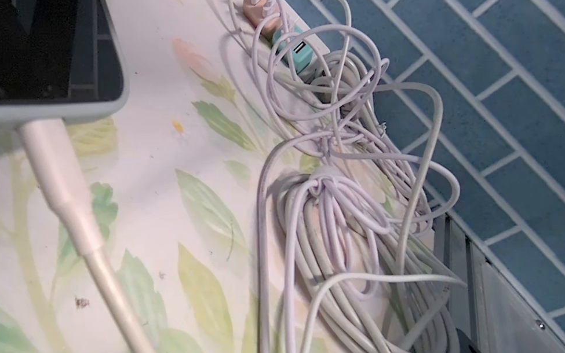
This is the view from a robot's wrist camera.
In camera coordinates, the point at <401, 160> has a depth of 42.1 centimeters.
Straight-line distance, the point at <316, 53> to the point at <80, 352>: 38.6 centimeters.
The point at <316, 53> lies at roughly 44.1 centimeters from the camera.
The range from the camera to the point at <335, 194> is 26.4 centimeters.
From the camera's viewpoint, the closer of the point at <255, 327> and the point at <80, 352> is the point at <80, 352>.
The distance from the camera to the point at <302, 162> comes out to 30.8 centimeters.
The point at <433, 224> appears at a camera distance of 46.4 centimeters.
